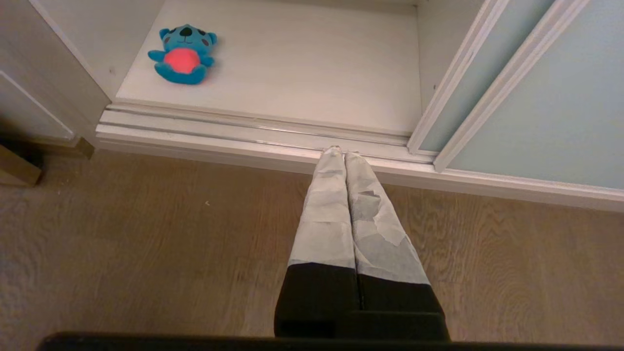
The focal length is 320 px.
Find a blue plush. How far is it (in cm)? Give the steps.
Pixel: (185, 55)
Opposite edges: (172, 81), (192, 26)
Apparent span = √((192 - 172)² + (81 - 26)²) = 59 px
Real span ≈ 14.4 cm
Depth = focal length · real span / apparent span = 320 · 14.4 / 59 = 78.1 cm
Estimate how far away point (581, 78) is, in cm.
44.2
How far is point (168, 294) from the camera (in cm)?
63.4
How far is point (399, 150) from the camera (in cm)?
72.4
